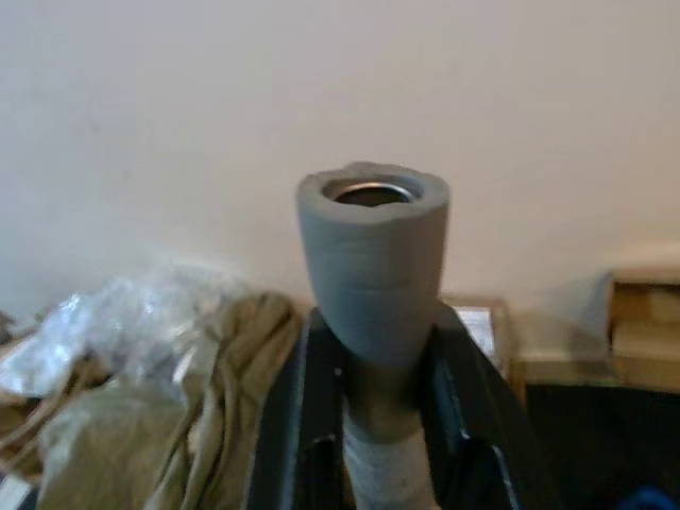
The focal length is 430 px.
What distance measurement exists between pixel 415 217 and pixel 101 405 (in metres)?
0.922

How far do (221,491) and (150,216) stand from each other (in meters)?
0.516

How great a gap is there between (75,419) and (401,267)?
3.002 feet

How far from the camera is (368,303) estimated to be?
6.8 cm

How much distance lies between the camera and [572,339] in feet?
2.575

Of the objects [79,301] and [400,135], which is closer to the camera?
[400,135]

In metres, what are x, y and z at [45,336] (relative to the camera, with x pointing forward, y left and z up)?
(1.064, 0.728, -0.218)

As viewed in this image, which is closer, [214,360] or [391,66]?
[391,66]

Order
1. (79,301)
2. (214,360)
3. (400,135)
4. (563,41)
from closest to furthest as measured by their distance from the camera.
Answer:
(563,41) < (400,135) < (214,360) < (79,301)

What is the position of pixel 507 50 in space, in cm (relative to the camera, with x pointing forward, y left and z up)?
(44.4, -17.3, 20.4)

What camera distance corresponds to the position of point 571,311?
2.409ft

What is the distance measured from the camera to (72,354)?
0.973 m

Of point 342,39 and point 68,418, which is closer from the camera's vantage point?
point 342,39

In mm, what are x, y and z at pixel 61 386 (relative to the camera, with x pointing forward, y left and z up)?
(943, 611, -303)

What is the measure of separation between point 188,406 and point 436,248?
77.7cm

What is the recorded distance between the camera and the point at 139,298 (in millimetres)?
926

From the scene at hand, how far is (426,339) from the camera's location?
0.079 m

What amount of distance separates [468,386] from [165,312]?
881 mm

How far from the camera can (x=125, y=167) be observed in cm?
76.1

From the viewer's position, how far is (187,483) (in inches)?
27.62

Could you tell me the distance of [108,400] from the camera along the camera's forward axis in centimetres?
82.5

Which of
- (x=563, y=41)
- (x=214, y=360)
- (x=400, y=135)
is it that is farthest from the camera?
(x=214, y=360)

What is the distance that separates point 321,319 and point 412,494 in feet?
0.186
